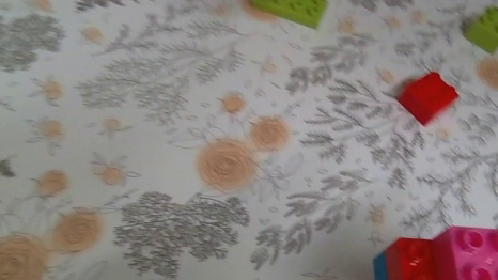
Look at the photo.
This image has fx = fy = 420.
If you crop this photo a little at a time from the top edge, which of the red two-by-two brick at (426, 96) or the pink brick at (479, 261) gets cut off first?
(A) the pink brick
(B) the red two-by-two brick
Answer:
(B) the red two-by-two brick
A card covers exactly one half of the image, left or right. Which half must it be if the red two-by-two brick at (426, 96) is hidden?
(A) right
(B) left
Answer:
(A) right
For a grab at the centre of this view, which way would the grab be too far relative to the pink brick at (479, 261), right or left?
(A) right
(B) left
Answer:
(B) left
